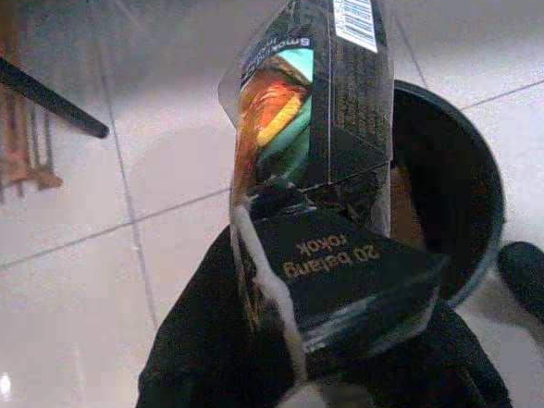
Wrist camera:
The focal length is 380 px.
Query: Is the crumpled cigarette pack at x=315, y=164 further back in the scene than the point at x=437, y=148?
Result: no
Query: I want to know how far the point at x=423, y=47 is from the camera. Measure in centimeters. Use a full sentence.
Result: In camera coordinates, the point at x=423, y=47 has a depth of 63.4 cm.
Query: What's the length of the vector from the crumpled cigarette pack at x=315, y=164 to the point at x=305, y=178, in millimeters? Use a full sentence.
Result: Taking depth into account, the crumpled cigarette pack at x=315, y=164 and the point at x=305, y=178 are 4 mm apart.
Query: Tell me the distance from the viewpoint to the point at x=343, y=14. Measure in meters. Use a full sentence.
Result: The camera is separated from the point at x=343, y=14 by 0.097 m.
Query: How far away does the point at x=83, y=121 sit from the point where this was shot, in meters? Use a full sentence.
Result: The range from the camera to the point at x=83, y=121 is 0.632 m.
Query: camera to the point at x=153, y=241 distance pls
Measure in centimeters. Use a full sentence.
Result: The point at x=153, y=241 sits 63.3 cm from the camera.
